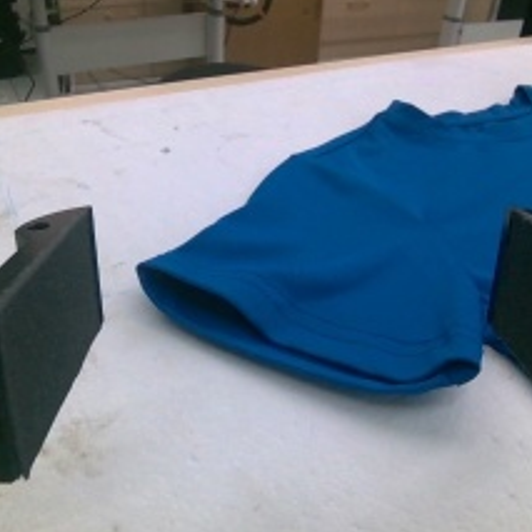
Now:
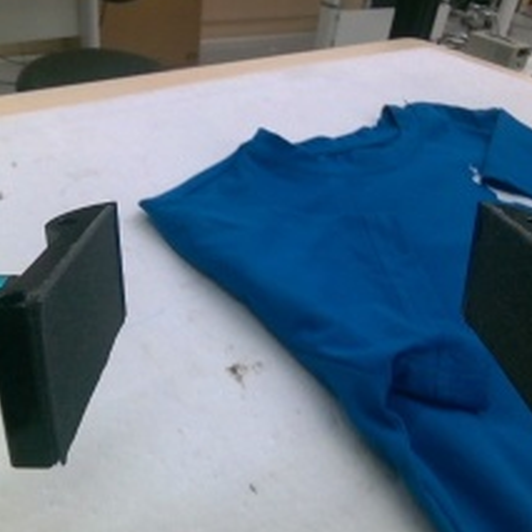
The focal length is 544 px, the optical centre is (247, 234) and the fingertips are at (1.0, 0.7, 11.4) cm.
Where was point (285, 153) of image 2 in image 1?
[420, 122]
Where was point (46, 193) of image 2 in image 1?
[205, 149]
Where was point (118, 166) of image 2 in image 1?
[265, 131]
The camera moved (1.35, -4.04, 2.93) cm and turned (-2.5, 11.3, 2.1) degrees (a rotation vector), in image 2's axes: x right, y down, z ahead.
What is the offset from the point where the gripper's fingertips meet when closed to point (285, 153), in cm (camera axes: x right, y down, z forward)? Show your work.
Same point in image 1: (420, 122)
Lens distortion: small
Without the rotation = (420, 122) rotated by (2.5, -11.3, -2.1) degrees = (304, 98)
Disparity in y = 98 - 153 = -55 px
Pixels from centre = 98 - 234 = -136 px
Depth = (focal length · move down - pixels from centre · move ahead) / disparity = (544 · (-4.04) - (-136) · 2.93) / (-55) = (-2197.76 - (-398.48)) / (-55) = -1799.28 / (-55) = 32.7 cm
Right of the camera = (x - centre x) · depth / focal length = (285 - 247) · 32.7 / 544 = 2.3 cm
Down from the camera = (y - centre y) · depth / focal length = (153 - 234) · 32.7 / 544 = -4.9 cm
Offset = (right, down, depth) - fingertips = (2.3, -4.9, 32.7) - (1.0, 0.7, 11.4) = (1.3, -5.6, 21.3) cm
Between the fingers? no
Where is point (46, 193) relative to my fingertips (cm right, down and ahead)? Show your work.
Same point in image 1: (205, 149)
Lens distortion: small
Without the rotation = (205, 149) rotated by (2.5, -11.3, -2.1) degrees = (89, 125)
Disparity in y = 125 - 193 = -68 px
Pixels from centre = 125 - 234 = -109 px
Depth = (focal length · move down - pixels from centre · move ahead) / disparity = (544 · (-4.04) - (-109) · 2.93) / (-68) = (-2197.76 - (-319.37)) / (-68) = -1878.39 / (-68) = 27.6 cm
Right of the camera = (x - centre x) · depth / focal length = (46 - 247) · 27.6 / 544 = -10.2 cm
Down from the camera = (y - centre y) · depth / focal length = (193 - 234) · 27.6 / 544 = -2.1 cm
Offset = (right, down, depth) - fingertips = (-10.2, -2.1, 27.6) - (1.0, 0.7, 11.4) = (-11.2, -2.8, 16.2) cm
Between the fingers? no
